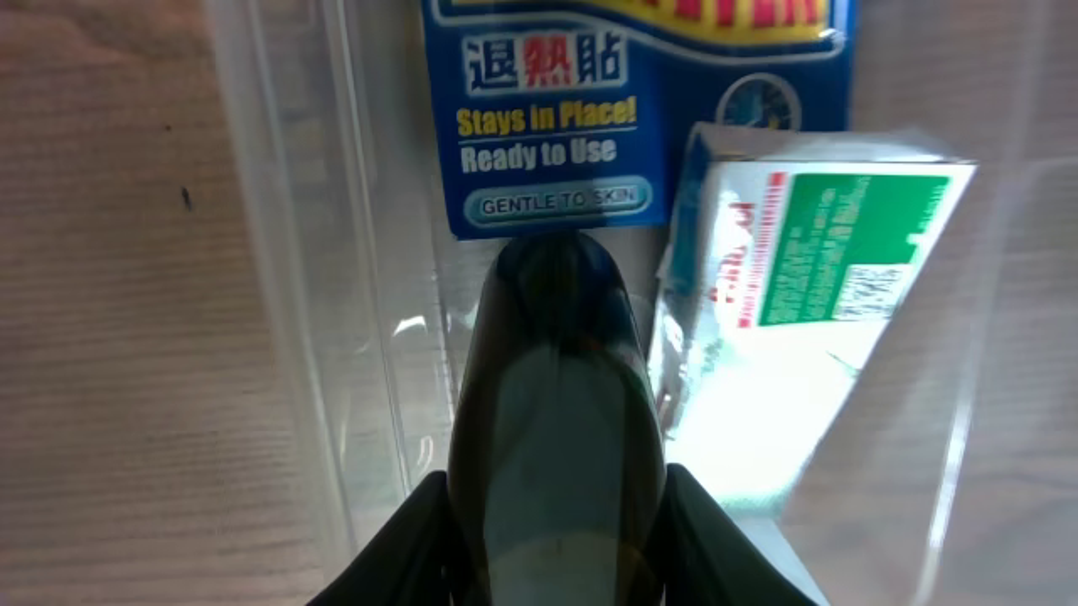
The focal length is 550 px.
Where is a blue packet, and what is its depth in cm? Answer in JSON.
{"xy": [578, 83], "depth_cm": 12.4}
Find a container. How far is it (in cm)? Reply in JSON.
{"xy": [927, 514], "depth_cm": 21.2}
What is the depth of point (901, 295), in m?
0.121
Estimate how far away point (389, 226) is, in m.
0.160
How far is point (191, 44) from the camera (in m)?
0.142
